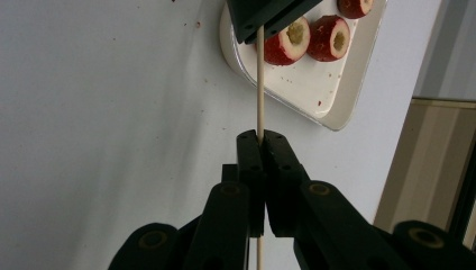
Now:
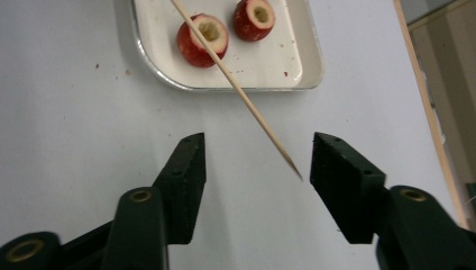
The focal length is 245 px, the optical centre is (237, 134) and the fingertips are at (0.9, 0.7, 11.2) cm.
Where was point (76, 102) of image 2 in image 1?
[134, 29]
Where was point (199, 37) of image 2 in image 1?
[285, 33]
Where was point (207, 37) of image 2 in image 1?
[289, 36]
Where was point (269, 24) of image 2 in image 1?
[340, 54]
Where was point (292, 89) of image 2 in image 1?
[318, 122]
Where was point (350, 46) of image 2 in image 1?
[371, 104]
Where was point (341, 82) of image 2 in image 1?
[349, 132]
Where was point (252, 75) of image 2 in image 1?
[295, 90]
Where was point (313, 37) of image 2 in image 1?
[359, 83]
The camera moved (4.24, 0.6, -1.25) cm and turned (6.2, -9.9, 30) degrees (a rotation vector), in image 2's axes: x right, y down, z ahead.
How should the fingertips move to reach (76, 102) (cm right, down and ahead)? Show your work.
In image 1: (134, 29)
Lens distortion: small
With the camera's turn undone = (134, 29) rotated by (-6.2, 9.9, -30) degrees = (153, 112)
Parallax in x = 153 − 76 = 77 px
Pixels from centre = 153 − 237 = -84 px
Depth = (focal length × move right − pixels from centre × move ahead) ÷ parallax = (245 × 4.24 − (-84) × (-1.25)) ÷ 77 = (1038.8 − 105) ÷ 77 = 933.8 ÷ 77 = 12.1 cm
Right of the camera = (x − centre x) × depth ÷ focal length = (76 − 237) × 12.1 ÷ 245 = -8.0 cm
Down from the camera = (y − centre y) × depth ÷ focal length = (102 − 134) × 12.1 ÷ 245 = -1.6 cm
Offset = (right, down, depth) − fingertips = (-8.0, -1.6, 12.1) − (0.9, 0.7, 11.2) = (-8.9, -2.3, 0.9) cm
If I closed now, would that point be between the fingertips? no
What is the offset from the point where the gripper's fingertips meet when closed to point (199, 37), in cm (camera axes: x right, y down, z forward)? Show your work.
In image 1: (285, 33)
Lens distortion: small
With the camera's turn undone = (285, 33) rotated by (-6.2, 9.9, -30) degrees = (275, 38)
Parallax in x = 275 − 199 = 76 px
Pixels from centre = 275 − 237 = 38 px
Depth = (focal length × move right − pixels from centre × move ahead) ÷ parallax = (245 × 4.24 − 38 × (-1.25)) ÷ 76 = (1038.8 − (-47.5)) ÷ 76 = 1086.3 ÷ 76 = 14.3 cm
Right of the camera = (x − centre x) × depth ÷ focal length = (199 − 237) × 14.3 ÷ 245 = -2.2 cm
Down from the camera = (y − centre y) × depth ÷ focal length = (37 − 134) × 14.3 ÷ 245 = -5.7 cm
Offset = (right, down, depth) − fingertips = (-2.2, -5.7, 14.3) − (0.9, 0.7, 11.2) = (-3.1, -6.4, 3.1) cm
If I closed now, would that point be between the fingertips? no
